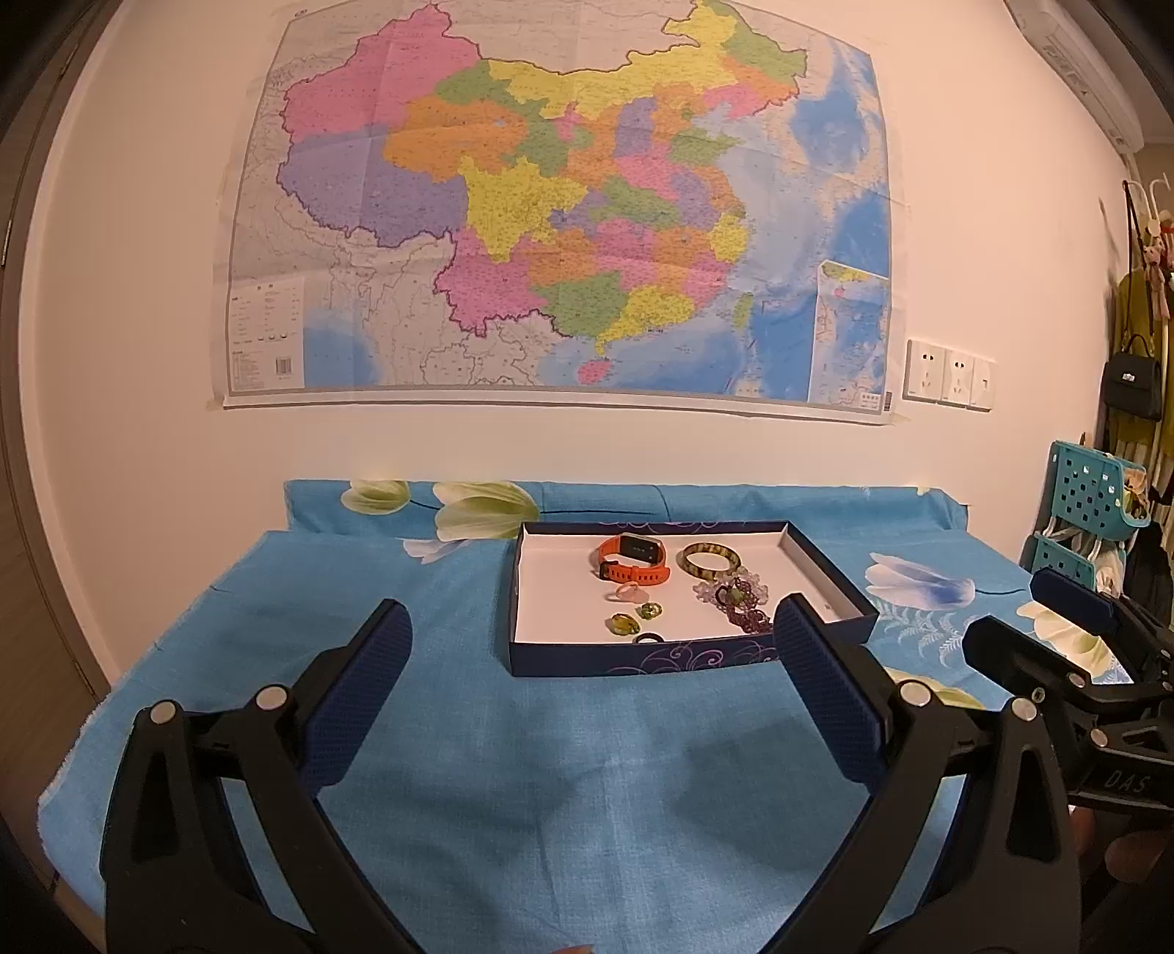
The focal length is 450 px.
In the image, is the dark blue shallow box located at (560, 604) up or down from the large map located at (580, 200)?
down
To drag the large map located at (580, 200) across to the orange watch located at (637, 548), does it go up or down in the image?
down
Is the orange watch located at (637, 548) less than 4 centimetres wide from edge to edge?
no
